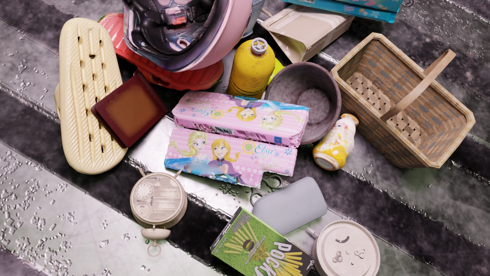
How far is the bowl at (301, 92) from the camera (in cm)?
64.4
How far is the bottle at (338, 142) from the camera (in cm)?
64.9
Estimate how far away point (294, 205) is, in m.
0.571
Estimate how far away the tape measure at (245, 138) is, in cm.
63.6
